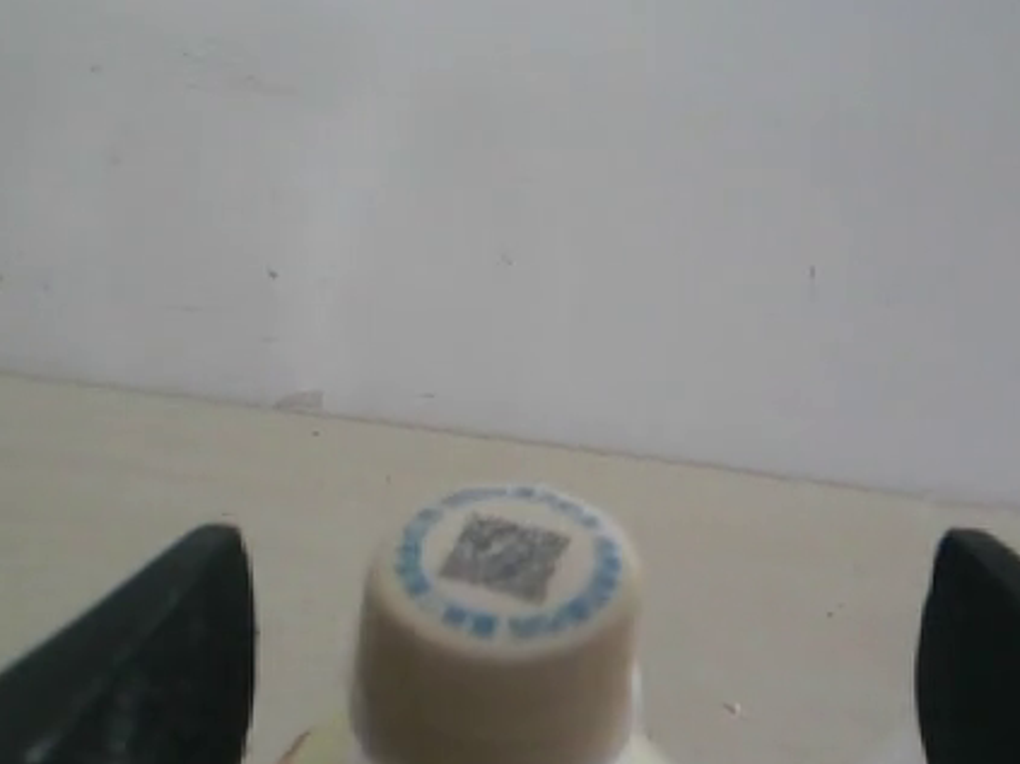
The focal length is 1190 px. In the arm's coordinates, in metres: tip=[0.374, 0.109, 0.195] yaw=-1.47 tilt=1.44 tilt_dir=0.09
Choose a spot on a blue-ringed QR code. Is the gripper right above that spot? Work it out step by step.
Blue-ringed QR code: pixel (500, 555)
Spot straight below the gripper: (598, 615)
Gap right in the image ≈ -0.011 m
Gap up in the image ≈ 0.007 m
Image right, in the arm's axes = (cos(yaw), sin(yaw)) = (cos(-1.47), sin(-1.47)) = (0.101, -0.995)
Image up, in the arm's axes = (-sin(yaw), cos(yaw)) = (0.995, 0.101)
Move = gap right × image right + gap up × image up = -0.011 × (0.101, -0.995) + 0.007 × (0.995, 0.101) = (0.006, 0.012) m
Goal = tip + move = (0.374, 0.109) + (0.006, 0.012) = (0.380, 0.121) m
Length of the move = √(0.006² + 0.012²) = 0.013 m
Lined up (within 0.02 m)? 0.013 < 0.02, so yes
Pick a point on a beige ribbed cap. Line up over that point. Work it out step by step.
Beige ribbed cap: pixel (500, 635)
Spot straight below the gripper: (598, 615)
Gap right in the image ≈ -0.010 m
Gap up in the image ≈ -0.004 m
Image right, in the arm's axes = (cos(yaw), sin(yaw)) = (cos(-1.47), sin(-1.47)) = (0.101, -0.995)
Image up, in the arm's axes = (-sin(yaw), cos(yaw)) = (0.995, 0.101)
Move = gap right × image right + gap up × image up = -0.010 × (0.101, -0.995) + (-0.004) × (0.995, 0.101) = (-0.005, 0.010) m
Goal = tip + move = (0.374, 0.109) + (-0.005, 0.010) = (0.369, 0.119) m
Length of the move = √((-0.005)² + 0.010²) = 0.011 m
Lined up before the move (within 0.02 m)? 0.011 < 0.02, so yes
